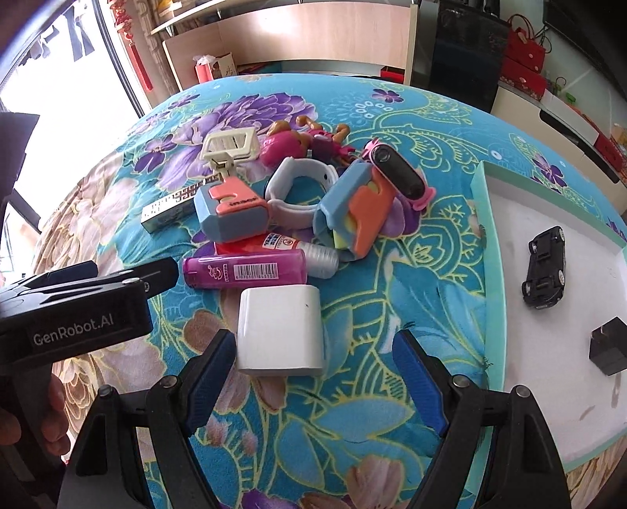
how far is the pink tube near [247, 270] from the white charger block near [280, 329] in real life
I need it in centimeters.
about 3.9 centimeters
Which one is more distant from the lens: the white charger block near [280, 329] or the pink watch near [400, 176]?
the pink watch
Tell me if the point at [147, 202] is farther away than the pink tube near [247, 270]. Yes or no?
yes
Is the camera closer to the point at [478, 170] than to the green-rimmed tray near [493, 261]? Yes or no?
no
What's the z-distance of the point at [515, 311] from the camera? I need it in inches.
about 4.6 inches
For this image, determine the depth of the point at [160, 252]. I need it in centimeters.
about 16.1 centimeters
